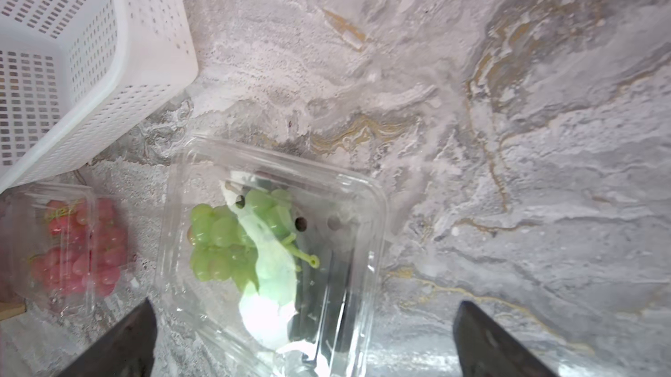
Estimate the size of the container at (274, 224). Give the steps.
Real size ≈ 18.6 cm
Opposite edges: (252, 371), (284, 155)
Size in the image = √((284 − 252)² + (371 − 155)²) = 218 px
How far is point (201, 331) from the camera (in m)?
0.313
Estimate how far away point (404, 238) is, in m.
0.215
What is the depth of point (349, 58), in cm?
24.1
